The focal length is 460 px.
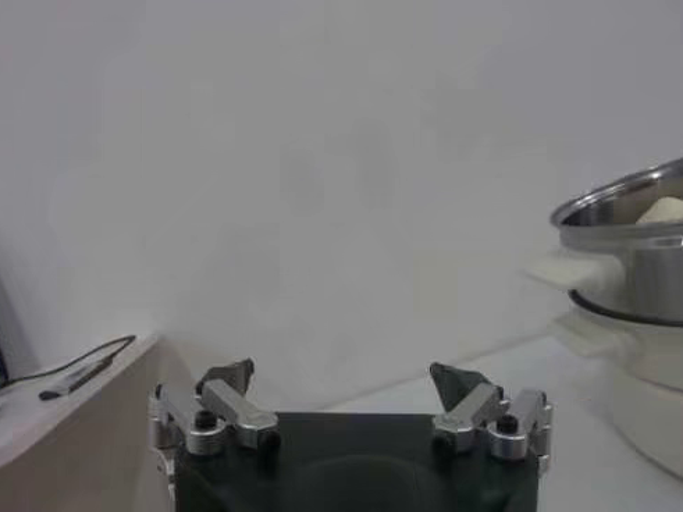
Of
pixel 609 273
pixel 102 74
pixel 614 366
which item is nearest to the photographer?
pixel 609 273

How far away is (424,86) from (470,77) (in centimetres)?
6.8

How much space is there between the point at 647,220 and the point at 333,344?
445mm

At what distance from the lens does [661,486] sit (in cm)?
38.2

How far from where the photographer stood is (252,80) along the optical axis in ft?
2.170

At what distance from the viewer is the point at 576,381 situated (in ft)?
1.884

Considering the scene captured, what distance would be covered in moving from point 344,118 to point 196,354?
1.398 feet

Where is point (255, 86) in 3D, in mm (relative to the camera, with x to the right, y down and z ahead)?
(-126, -246, 663)

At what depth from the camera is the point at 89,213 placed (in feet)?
2.225

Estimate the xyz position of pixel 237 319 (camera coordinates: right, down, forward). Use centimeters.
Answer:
(-16.3, 9.8, 70.8)

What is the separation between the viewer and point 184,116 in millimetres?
664

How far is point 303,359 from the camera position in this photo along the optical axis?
2.360ft

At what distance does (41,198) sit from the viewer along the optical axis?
67.2 centimetres

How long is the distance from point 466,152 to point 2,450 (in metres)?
0.656

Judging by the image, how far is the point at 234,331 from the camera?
2.328ft

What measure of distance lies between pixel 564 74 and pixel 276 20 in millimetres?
426

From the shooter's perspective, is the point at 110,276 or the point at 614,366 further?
the point at 110,276

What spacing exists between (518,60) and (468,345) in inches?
17.04

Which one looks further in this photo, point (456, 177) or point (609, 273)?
point (456, 177)

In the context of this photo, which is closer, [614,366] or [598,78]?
[614,366]

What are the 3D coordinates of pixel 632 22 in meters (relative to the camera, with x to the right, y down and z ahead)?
(0.414, -0.332, 0.662)

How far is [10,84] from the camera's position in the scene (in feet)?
2.127

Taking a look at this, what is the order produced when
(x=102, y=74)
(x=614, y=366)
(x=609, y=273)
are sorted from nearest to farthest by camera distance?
(x=609, y=273) < (x=614, y=366) < (x=102, y=74)
